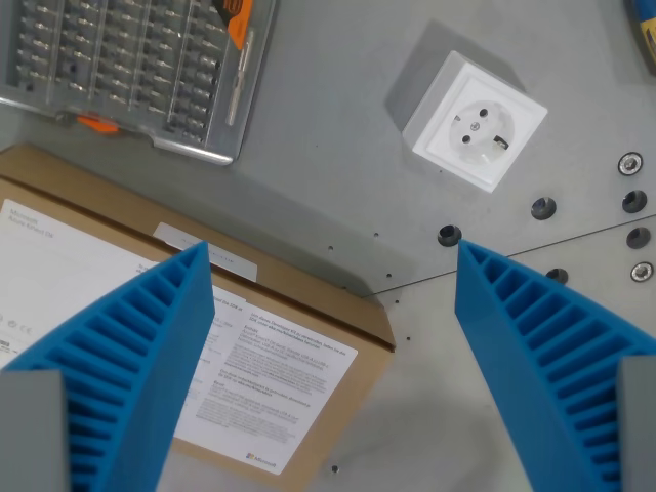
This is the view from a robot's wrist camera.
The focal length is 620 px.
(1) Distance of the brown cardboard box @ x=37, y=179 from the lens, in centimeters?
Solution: 39.5 cm.
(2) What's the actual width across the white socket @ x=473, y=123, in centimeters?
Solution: 7.1 cm.
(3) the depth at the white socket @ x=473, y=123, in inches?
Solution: 15.5 in.
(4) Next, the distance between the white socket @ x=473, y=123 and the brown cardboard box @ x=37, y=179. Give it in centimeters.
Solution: 27.8 cm.
